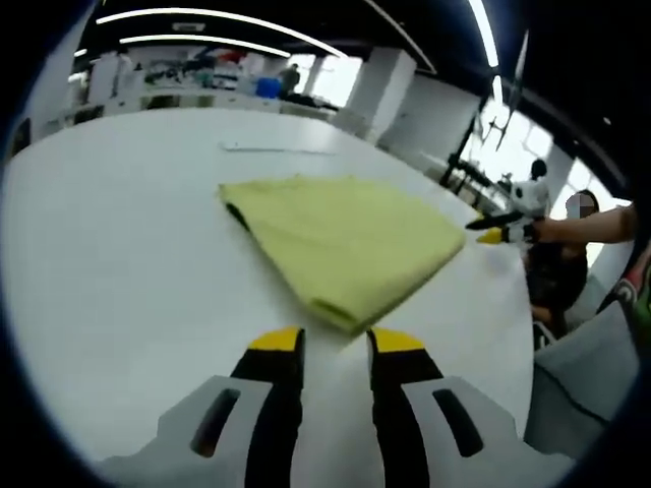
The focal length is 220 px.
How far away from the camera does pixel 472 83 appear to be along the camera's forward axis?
2905 millimetres

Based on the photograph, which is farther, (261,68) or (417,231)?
(261,68)

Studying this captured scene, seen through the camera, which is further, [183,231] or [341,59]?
[341,59]

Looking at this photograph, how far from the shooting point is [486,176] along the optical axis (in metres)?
0.73

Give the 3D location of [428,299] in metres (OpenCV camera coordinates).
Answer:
(0.092, 0.059, 0.191)

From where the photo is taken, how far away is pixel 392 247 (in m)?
0.23

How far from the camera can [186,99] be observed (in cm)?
254.7

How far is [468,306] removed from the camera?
20.1cm

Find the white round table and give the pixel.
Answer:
(112,264)

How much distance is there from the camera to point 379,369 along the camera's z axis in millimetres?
72

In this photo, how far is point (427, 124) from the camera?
389.6cm

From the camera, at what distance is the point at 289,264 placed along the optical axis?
0.515ft

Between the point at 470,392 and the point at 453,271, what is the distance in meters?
0.23

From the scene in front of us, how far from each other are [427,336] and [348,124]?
2706 mm

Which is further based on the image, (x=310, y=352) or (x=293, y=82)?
(x=293, y=82)

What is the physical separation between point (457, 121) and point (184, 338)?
16.467 ft

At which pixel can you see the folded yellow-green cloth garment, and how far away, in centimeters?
(346, 239), 21.5 centimeters

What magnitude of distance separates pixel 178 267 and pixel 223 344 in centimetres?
6.7

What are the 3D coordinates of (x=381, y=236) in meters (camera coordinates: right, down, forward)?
(0.055, -0.003, 0.246)
